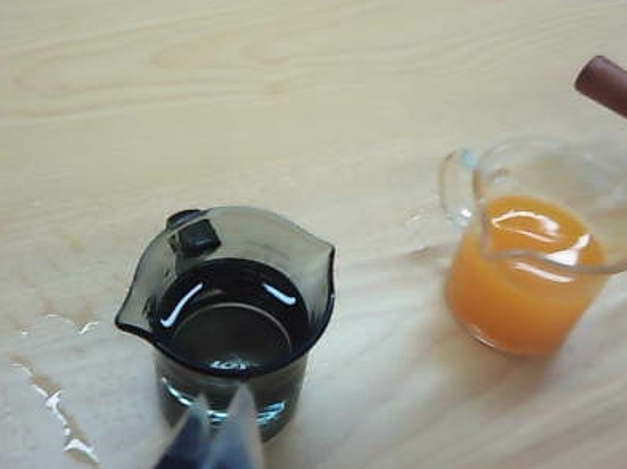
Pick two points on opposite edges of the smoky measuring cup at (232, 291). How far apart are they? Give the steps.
Actual span ≈ 6.4 cm
Opposite edges: (187, 404), (266, 209)
Apparent span = √((266 - 187)² + (404 - 209)²) = 210 px
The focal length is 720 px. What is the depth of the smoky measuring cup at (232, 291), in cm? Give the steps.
Depth = focal length × actual span / apparent span = 720 × 6.4 / 210 = 21.9 cm
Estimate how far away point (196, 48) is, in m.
0.383
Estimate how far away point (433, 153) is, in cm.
34.3
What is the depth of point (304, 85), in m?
0.370
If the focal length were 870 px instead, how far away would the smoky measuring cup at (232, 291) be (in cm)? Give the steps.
Depth = focal length × actual span / apparent span = 870 × 6.4 / 210 = 26.5 cm
